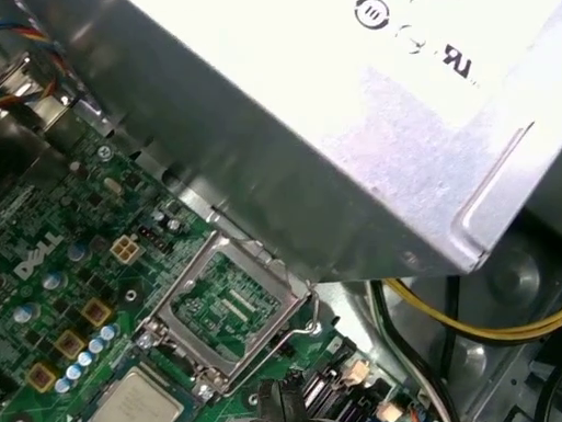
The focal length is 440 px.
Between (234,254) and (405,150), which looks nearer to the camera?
(405,150)

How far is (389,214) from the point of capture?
2.95 inches

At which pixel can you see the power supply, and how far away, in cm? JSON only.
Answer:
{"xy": [342, 90], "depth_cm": 7.6}

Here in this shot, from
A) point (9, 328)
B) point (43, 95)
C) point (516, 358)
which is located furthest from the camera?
point (516, 358)

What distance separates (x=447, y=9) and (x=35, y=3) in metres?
0.111

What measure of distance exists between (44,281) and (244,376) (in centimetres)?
10.4

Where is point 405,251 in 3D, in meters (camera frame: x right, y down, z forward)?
(0.024, 0.008, 0.085)

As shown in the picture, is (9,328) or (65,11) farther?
(9,328)

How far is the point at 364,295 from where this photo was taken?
22.1 cm

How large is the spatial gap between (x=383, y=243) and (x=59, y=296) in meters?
0.166

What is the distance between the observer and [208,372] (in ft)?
0.637

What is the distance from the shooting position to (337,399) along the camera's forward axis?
7.77 inches

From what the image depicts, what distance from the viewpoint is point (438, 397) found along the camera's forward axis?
201 mm

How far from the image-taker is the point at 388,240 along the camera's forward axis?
0.087 metres

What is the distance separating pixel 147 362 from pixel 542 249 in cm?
21.1

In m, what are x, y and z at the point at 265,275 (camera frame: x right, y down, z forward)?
(-0.007, 0.030, 0.202)

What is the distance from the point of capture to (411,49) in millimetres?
78

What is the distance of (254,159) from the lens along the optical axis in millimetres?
103
